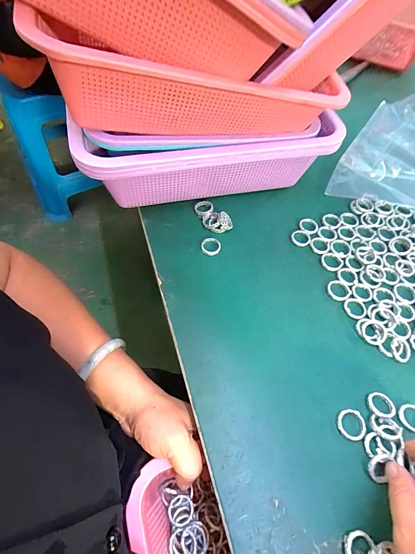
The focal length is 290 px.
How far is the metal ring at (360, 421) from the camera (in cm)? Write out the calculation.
Edges: (351, 409), (351, 441)
True span ≈ 2.8 cm
Span in the image = 441 - 409 = 32 px
Distance from the camera = focal length * true span / span in the image = 290 * 2.8 / 32 = 25.4 cm
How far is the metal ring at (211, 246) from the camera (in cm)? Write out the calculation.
Edges: (200, 247), (221, 247)
True span ≈ 2.4 cm
Span in the image = 221 - 200 = 21 px
Distance from the camera = focal length * true span / span in the image = 290 * 2.4 / 21 = 33.1 cm
